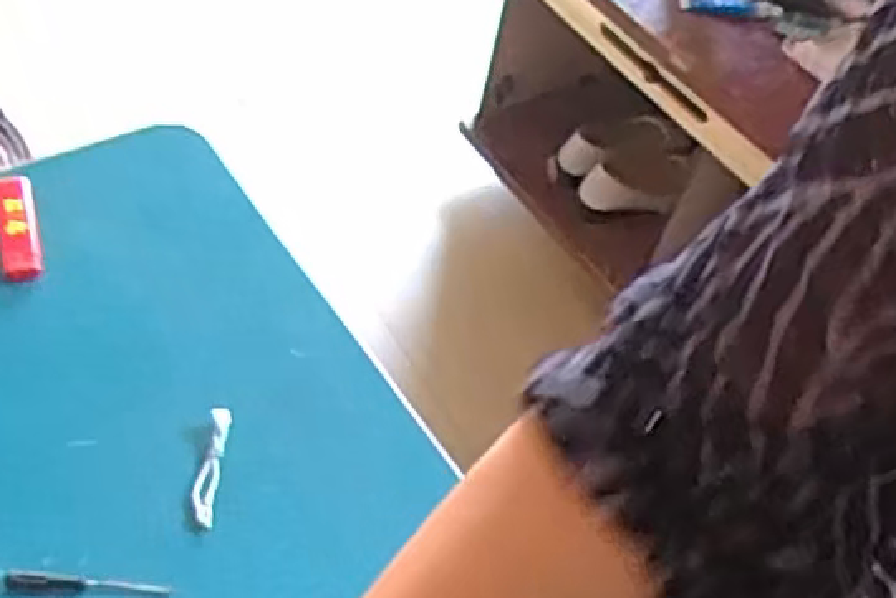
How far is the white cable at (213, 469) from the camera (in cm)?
61.4
